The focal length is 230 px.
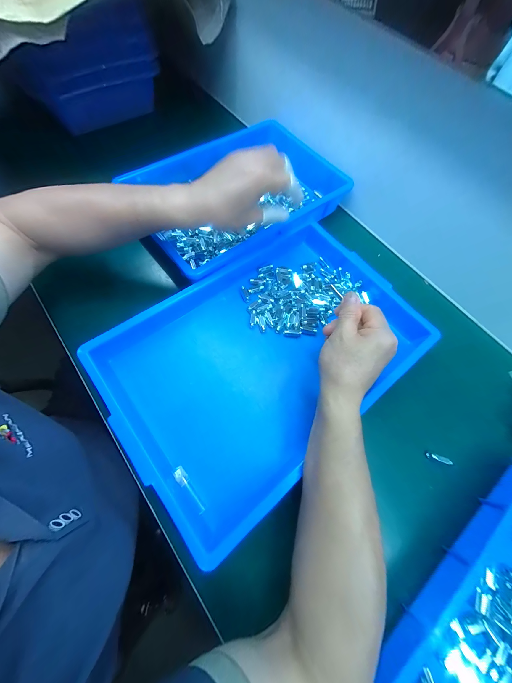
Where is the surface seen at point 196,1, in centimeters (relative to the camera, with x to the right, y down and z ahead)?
(-10.3, -59.0, 40.0)

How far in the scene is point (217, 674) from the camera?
0.17 metres

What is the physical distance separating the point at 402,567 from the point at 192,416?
1.056 ft

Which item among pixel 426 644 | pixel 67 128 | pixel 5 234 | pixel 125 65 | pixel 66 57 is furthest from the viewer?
pixel 67 128

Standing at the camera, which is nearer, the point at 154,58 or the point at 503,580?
the point at 503,580

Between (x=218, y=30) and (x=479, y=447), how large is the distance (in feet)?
2.84

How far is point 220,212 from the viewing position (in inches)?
10.97

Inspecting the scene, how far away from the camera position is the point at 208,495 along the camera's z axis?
0.869ft

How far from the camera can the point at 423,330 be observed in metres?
0.35

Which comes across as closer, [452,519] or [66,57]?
[452,519]

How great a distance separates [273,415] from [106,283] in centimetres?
34.3

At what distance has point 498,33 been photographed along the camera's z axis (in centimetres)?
27.4

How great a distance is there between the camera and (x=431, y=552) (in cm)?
27.9

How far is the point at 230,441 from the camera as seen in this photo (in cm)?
30.1

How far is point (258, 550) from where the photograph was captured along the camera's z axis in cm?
26.8

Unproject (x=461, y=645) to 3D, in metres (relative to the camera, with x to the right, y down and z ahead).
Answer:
(0.221, 0.328, 0.249)

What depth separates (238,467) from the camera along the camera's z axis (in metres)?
0.28

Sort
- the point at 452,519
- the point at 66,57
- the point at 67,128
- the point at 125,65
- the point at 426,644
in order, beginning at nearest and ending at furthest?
1. the point at 426,644
2. the point at 452,519
3. the point at 66,57
4. the point at 125,65
5. the point at 67,128

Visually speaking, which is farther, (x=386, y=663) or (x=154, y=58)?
(x=154, y=58)

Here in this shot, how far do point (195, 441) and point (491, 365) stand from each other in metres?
0.49

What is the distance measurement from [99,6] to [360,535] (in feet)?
2.69

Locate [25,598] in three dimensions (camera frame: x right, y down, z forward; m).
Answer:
(-0.156, 0.173, 0.156)

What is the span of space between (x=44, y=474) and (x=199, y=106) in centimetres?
80.0
